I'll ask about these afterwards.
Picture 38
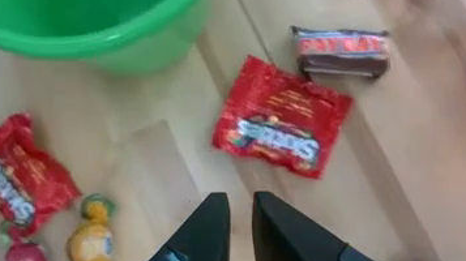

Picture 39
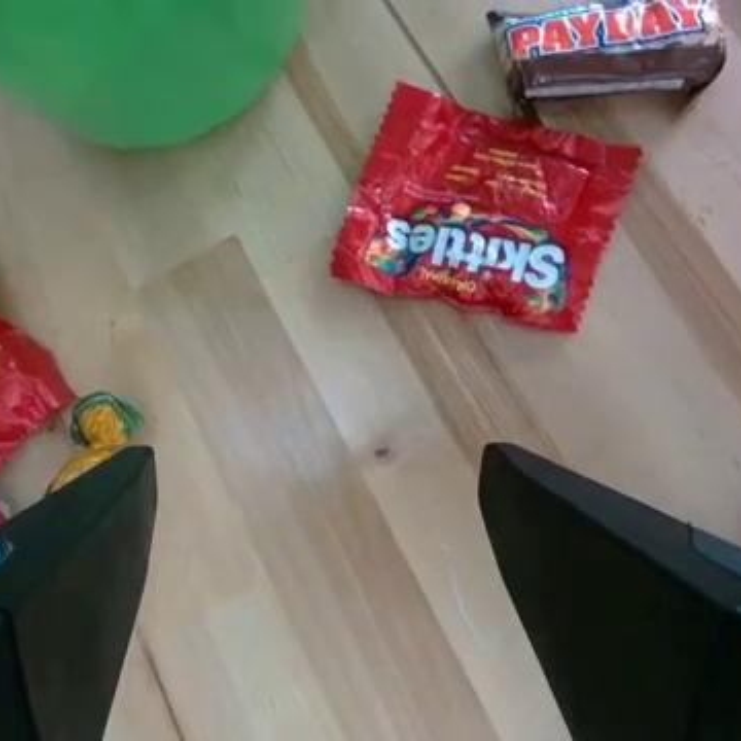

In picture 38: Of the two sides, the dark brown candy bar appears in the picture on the right.
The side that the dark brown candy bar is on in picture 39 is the right.
